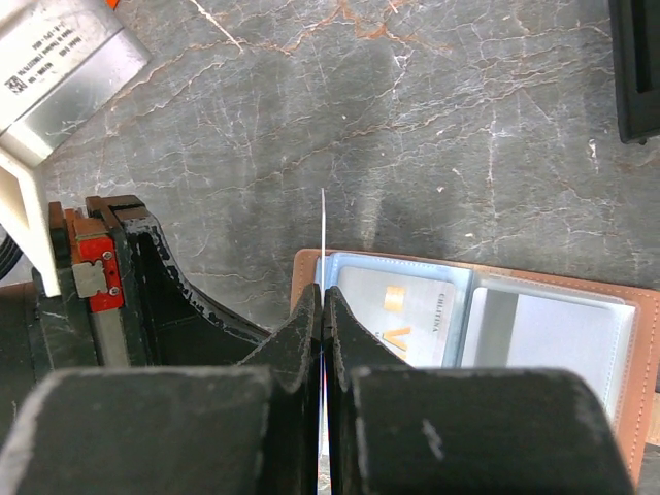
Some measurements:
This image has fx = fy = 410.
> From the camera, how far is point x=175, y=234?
24.9cm
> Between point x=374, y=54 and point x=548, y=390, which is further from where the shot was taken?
point x=374, y=54
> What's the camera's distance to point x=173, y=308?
13.4cm
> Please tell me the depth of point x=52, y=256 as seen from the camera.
9.8cm
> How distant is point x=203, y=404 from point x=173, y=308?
11.0cm
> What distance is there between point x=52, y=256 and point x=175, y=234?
15.4cm
